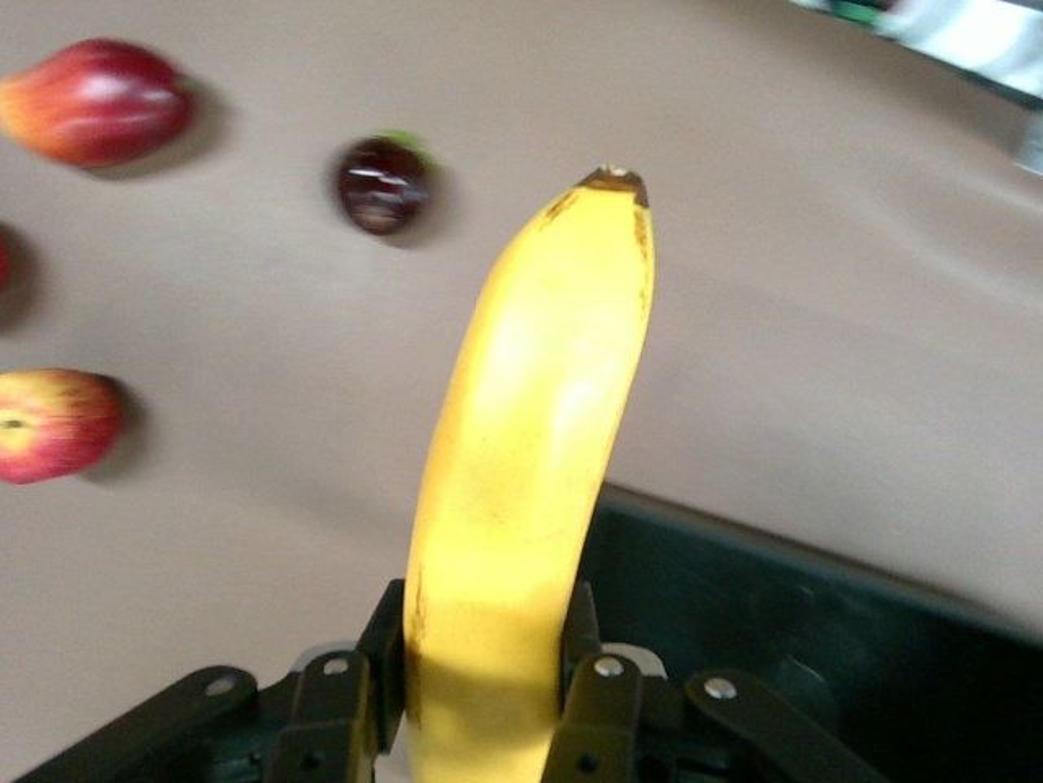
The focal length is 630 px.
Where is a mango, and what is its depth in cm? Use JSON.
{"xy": [98, 101], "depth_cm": 37.2}
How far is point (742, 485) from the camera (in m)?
0.43
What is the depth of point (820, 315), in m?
0.42
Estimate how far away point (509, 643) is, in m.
0.13
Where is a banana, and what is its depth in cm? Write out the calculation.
Pixel: (532, 441)
Opposite edges: (429, 455), (597, 494)
Apparent size = √((597 − 429)² + (494 − 455)²) = 172 px
True size ≈ 3.5 cm
Depth = focal length × true size / apparent size = 630 × 3.5 / 172 = 12.8 cm
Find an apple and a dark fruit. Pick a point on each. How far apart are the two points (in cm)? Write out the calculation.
Apple: pixel (48, 421), depth ≈ 37.6 cm
Dark fruit: pixel (385, 185), depth ≈ 37.3 cm
Gap in the image plane ≈ 24.7 cm
Depth gap = 37.6 − 37.3 = 0.3 cm
Total distance = √(gap in the image plane² + depth gap²) = √(24.7² + 0.3²) = 24.7 cm
